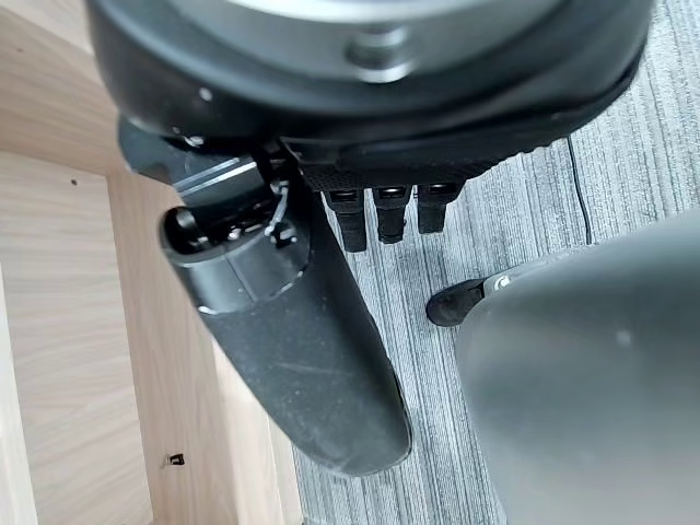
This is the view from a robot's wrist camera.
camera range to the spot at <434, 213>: 5 inches.
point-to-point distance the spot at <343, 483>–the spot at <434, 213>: 27 inches.
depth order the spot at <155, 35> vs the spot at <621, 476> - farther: The spot at <621, 476>.
